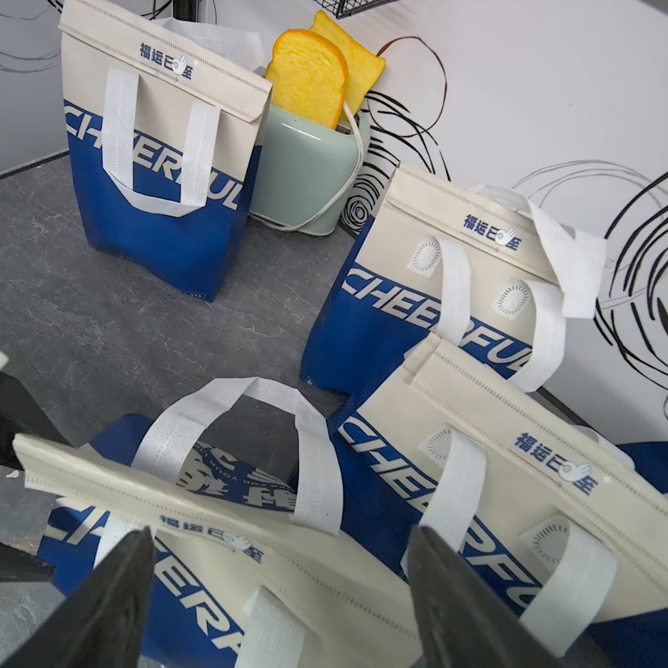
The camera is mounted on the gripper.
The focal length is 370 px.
### How far is it, along the gripper's heading, from the fingertips to the back bag at pixel 395,315? Use mm. Leave out the unit.
277

### What's the horizontal offset of the back bag at pixel 395,315 from the tool tip in this view? Use mm. Leave out the unit. Positive means right.
110

### In a straight line, how far is the small blue label at pixel 166,60 from the fingertips? Use mm. Leave out the unit.
392

